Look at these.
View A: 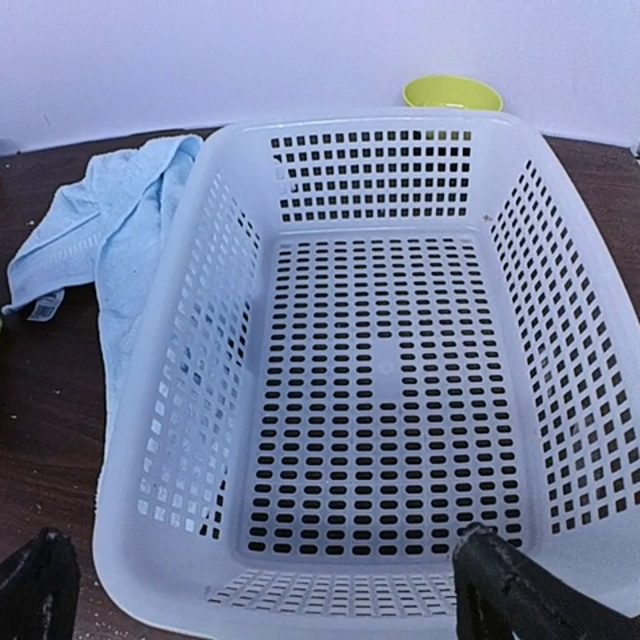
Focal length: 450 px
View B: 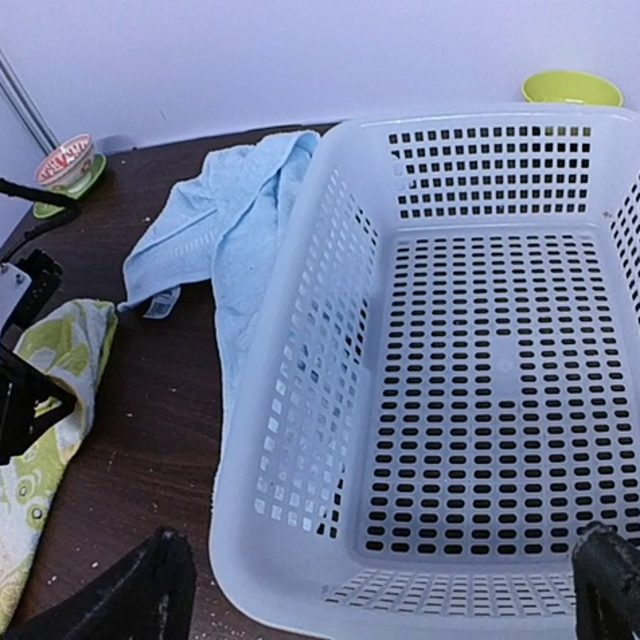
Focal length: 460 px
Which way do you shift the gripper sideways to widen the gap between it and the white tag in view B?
right
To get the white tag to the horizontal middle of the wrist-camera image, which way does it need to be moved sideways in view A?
right
